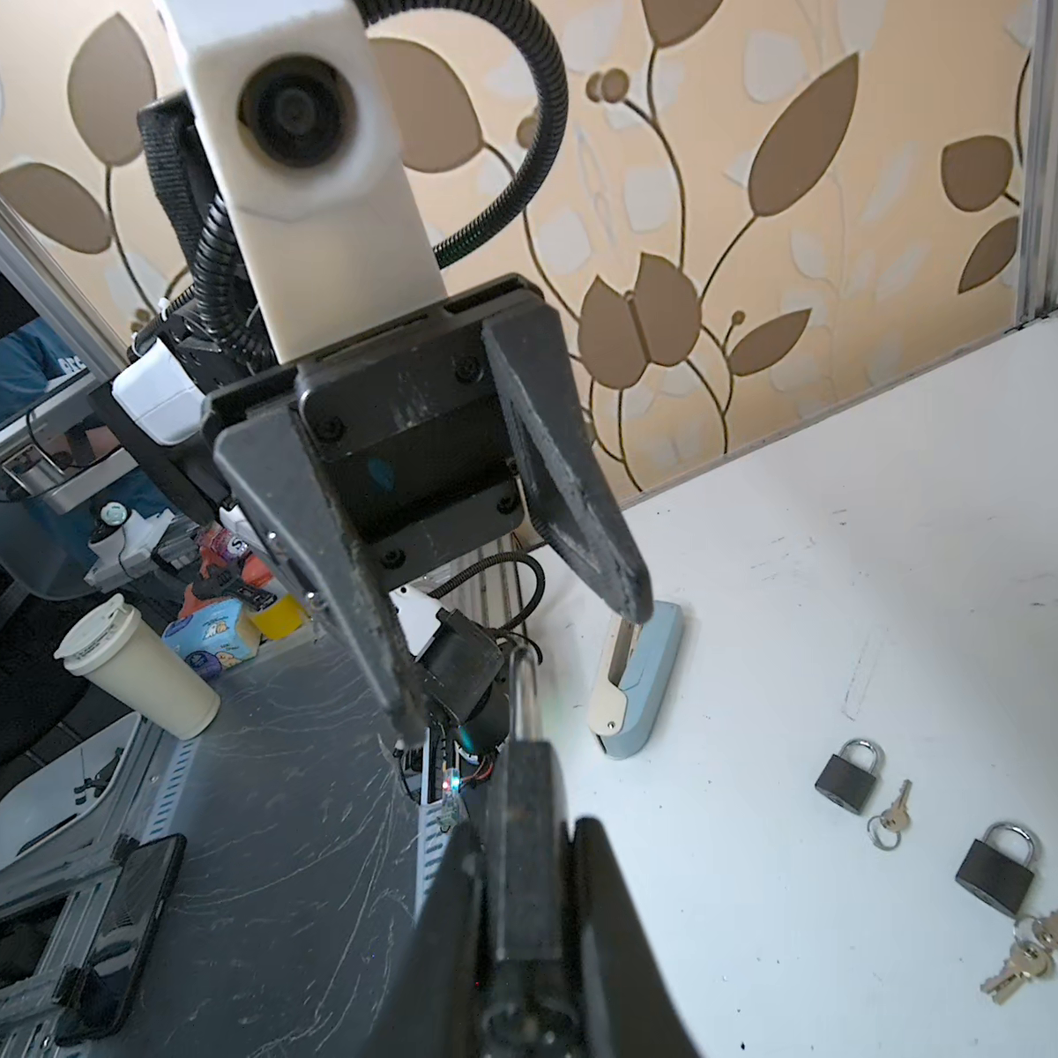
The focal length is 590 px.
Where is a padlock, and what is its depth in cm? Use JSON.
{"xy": [994, 875], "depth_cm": 36.4}
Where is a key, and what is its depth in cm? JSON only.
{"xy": [1029, 964], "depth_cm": 33.7}
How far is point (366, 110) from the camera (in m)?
0.112
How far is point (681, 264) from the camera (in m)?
0.689
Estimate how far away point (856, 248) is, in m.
0.703
